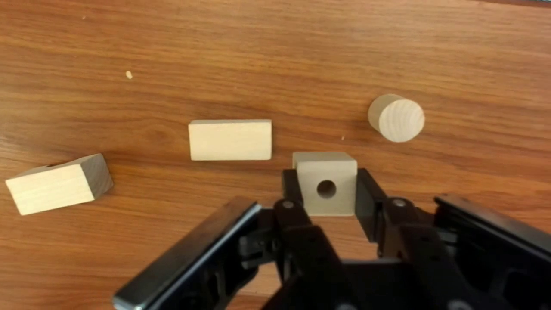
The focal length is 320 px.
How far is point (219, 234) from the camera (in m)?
0.105
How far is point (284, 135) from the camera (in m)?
0.246
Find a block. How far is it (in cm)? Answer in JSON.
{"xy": [50, 187], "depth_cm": 23.5}
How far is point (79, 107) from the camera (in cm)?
24.8
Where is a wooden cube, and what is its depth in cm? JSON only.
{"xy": [326, 168], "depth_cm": 16.6}
